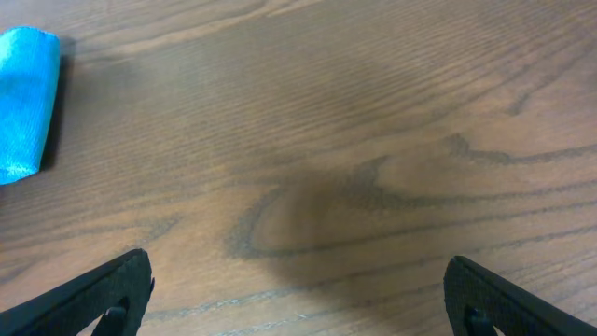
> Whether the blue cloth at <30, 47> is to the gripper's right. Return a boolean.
false
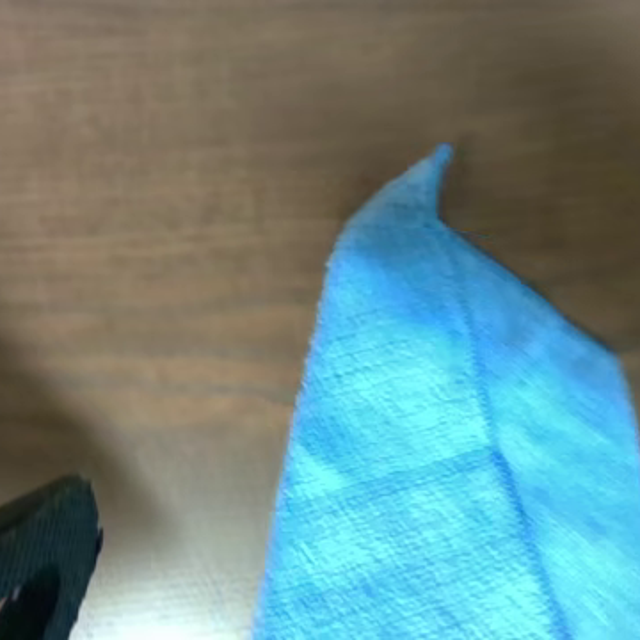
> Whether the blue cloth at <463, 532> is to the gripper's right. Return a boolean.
true
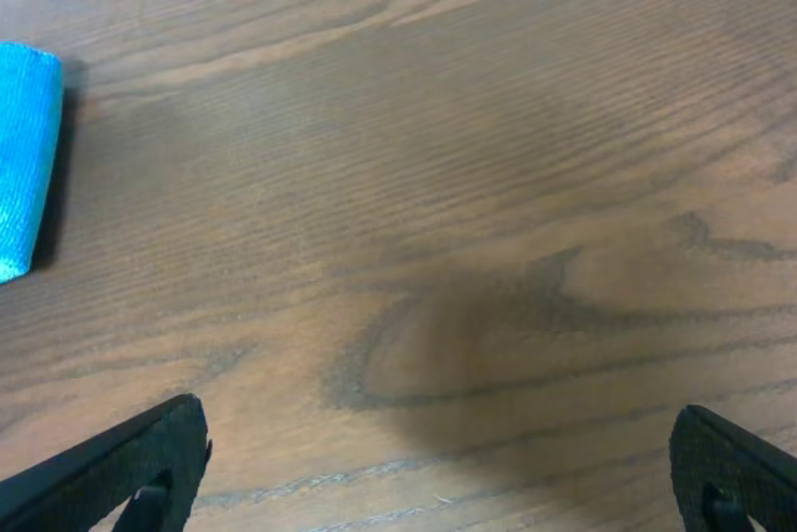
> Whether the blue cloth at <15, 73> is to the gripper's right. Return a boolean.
false
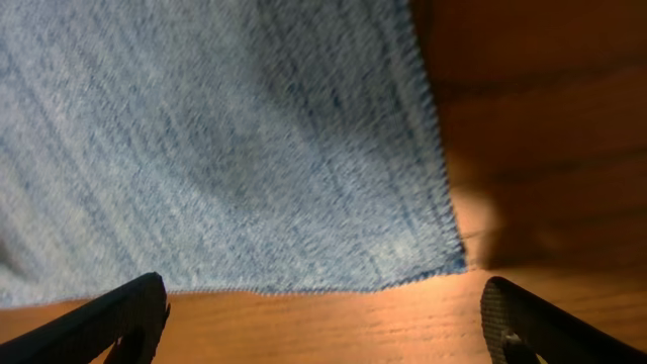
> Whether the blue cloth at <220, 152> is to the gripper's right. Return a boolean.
false
